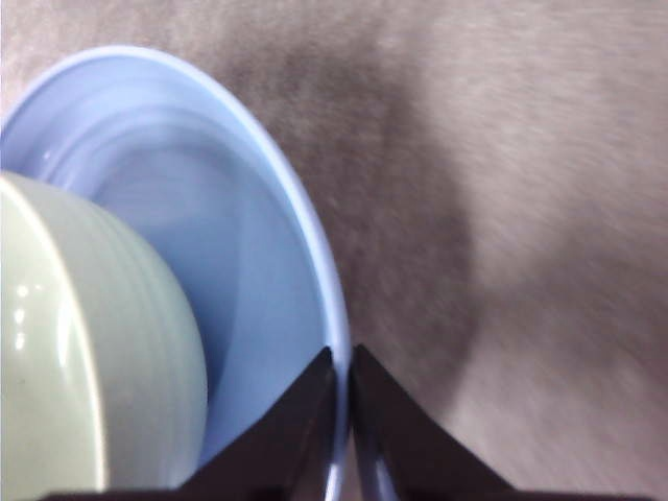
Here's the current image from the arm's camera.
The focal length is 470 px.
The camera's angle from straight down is 33 deg.
